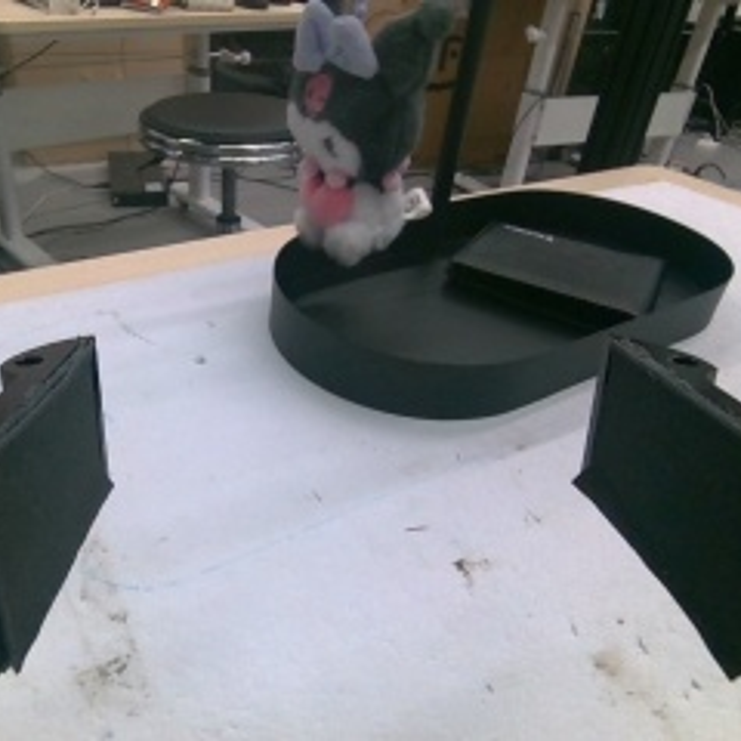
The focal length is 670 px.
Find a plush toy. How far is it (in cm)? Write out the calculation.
Position in the image: (356, 81)
Endpoints: (288, 106), (417, 138)
Apparent span = √((417 - 288)² + (138 - 106)²) = 133 px
Real span ≈ 6.5 cm
Distance from the camera = focal length × real span / apparent span = 670 × 6.5 / 133 = 32.7 cm
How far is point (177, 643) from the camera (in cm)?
20.0
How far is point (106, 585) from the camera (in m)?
0.215
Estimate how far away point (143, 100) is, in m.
1.809
